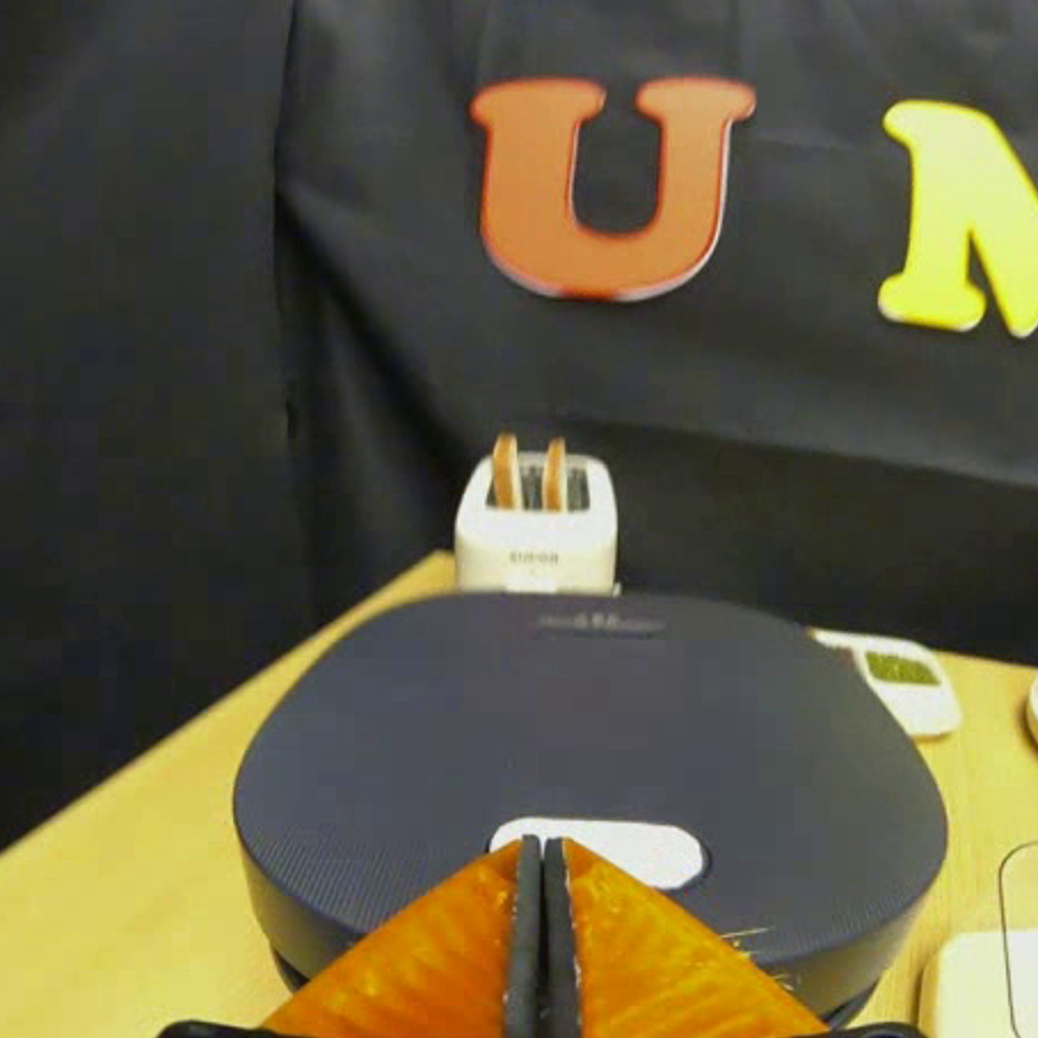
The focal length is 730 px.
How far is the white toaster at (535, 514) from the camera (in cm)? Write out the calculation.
Real size: about 11.5 cm
Edge pixels: (458, 514), (616, 514)
Apparent size = 616 - 458 = 158 px
Depth = focal length * real size / apparent size = 730 * 11.5 / 158 = 53.1 cm
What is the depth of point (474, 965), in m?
0.091
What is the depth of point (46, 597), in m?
0.682
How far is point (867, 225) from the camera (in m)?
0.639
